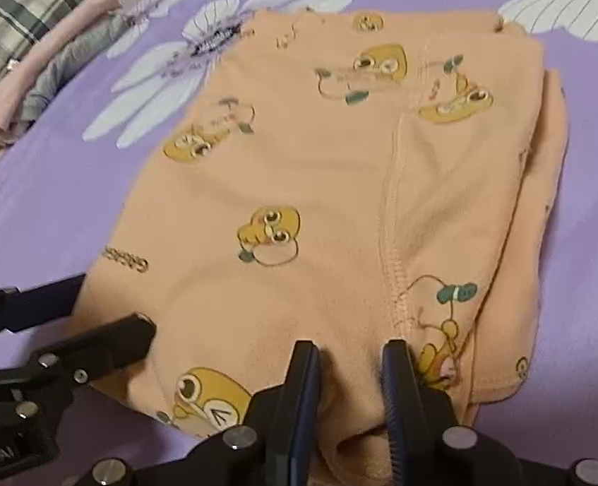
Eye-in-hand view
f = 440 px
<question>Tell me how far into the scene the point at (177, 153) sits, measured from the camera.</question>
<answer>20.5 centimetres</answer>
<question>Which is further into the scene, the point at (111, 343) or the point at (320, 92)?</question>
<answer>the point at (320, 92)</answer>
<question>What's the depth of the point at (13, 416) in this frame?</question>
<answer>9.9 centimetres</answer>
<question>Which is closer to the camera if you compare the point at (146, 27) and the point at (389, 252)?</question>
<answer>the point at (389, 252)</answer>
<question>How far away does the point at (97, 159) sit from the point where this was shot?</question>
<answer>31.4 centimetres</answer>
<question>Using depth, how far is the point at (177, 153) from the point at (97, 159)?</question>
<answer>15.0 centimetres</answer>
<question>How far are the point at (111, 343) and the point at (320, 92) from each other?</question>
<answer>14.2 centimetres</answer>
